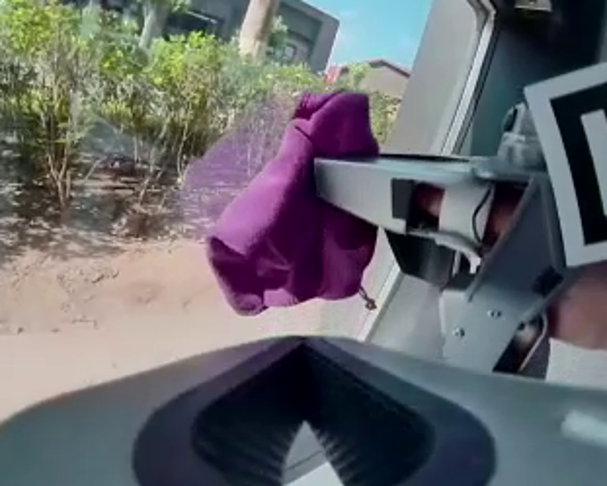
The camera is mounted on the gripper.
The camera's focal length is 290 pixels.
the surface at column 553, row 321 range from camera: 118 mm
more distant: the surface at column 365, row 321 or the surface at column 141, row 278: the surface at column 141, row 278
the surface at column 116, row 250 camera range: 839 mm
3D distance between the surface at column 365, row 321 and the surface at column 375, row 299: 39 mm
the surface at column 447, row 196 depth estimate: 117 mm
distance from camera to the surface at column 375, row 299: 409 mm
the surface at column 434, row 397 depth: 70 mm
